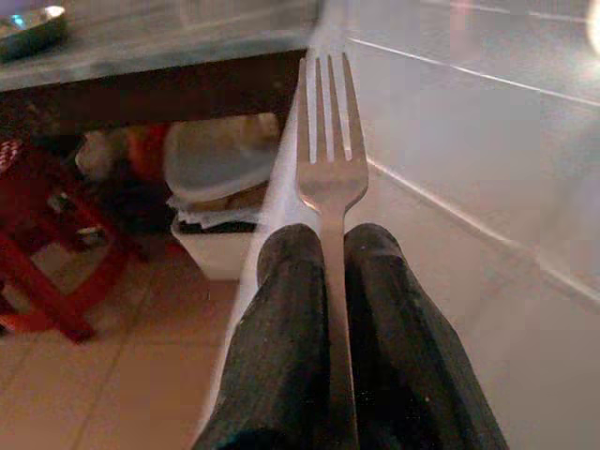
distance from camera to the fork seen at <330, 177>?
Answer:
120 millimeters.
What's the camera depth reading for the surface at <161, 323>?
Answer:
933 millimeters.
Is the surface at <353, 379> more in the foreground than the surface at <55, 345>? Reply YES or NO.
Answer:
YES.
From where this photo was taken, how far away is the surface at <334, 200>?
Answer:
112 millimeters.
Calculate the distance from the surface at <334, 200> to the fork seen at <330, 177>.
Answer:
11 millimeters.
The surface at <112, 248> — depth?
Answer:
1040 millimeters.
